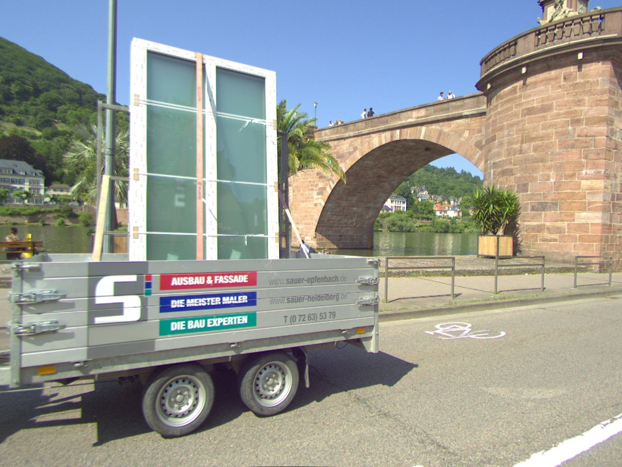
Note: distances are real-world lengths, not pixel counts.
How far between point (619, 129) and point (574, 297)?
34.7 ft

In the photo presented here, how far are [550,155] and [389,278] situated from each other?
16122mm

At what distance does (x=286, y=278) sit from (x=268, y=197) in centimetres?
137

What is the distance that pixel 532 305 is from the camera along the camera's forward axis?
853 cm

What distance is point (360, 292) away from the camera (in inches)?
138

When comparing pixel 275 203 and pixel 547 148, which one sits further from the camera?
pixel 547 148

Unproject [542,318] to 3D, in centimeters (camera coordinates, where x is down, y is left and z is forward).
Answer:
(149, -421, 721)

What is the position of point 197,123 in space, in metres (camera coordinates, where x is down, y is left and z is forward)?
(-1.05, 1.14, 3.78)

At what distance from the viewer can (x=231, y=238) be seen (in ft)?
12.5

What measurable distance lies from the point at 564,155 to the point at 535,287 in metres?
8.56

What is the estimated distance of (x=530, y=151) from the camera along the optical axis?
17.0 meters

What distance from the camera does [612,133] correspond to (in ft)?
52.8

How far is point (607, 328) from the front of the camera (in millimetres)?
6641

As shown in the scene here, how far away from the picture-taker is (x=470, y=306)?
822 cm

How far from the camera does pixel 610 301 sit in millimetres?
9331

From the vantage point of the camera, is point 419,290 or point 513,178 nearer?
point 419,290

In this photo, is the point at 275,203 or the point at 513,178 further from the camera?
the point at 513,178

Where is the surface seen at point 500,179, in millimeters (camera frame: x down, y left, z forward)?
(-2363, -8713, 18145)

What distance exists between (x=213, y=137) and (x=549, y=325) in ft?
20.4

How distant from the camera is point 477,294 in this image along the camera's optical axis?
8898 millimetres

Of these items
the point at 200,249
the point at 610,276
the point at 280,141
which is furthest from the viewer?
the point at 610,276

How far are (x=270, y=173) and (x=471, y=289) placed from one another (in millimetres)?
7091

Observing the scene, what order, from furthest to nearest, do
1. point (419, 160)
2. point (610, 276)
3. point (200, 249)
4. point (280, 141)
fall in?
point (419, 160) > point (610, 276) > point (280, 141) > point (200, 249)
